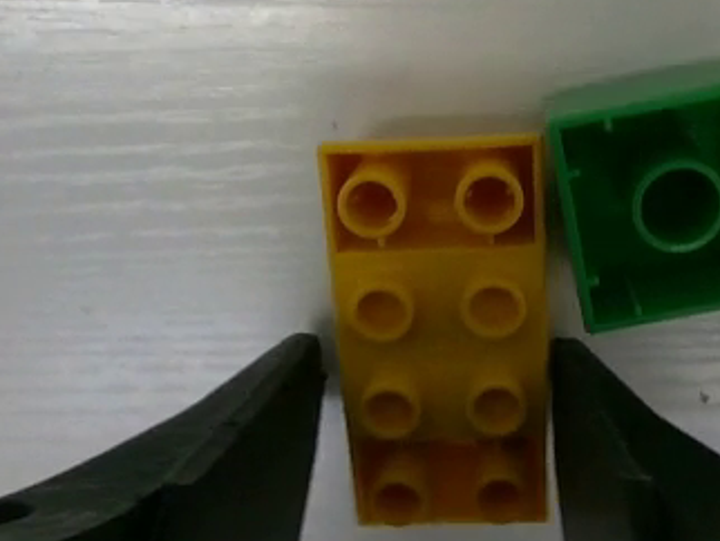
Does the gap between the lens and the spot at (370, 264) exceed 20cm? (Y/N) N.
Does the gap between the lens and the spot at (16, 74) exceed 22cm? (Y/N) N.
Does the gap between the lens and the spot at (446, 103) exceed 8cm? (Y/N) Y.
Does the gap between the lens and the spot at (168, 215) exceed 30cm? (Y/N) N.
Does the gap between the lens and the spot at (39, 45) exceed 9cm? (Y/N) Y.
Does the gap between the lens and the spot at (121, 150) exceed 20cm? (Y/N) N.
